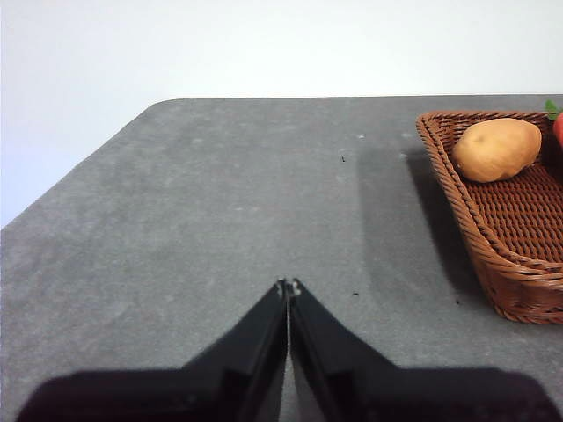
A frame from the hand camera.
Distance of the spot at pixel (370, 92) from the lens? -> It's roughly 716 millimeters from the lens.
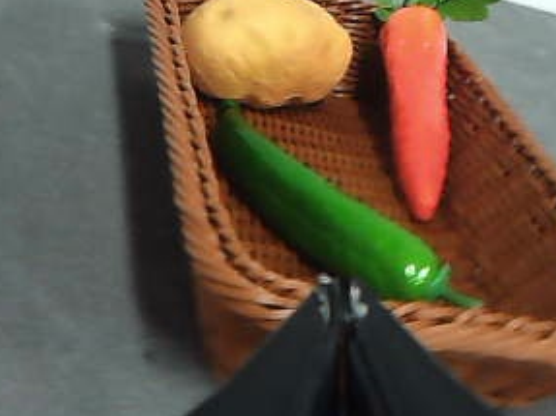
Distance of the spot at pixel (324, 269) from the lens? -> It's roughly 362 millimeters from the lens.
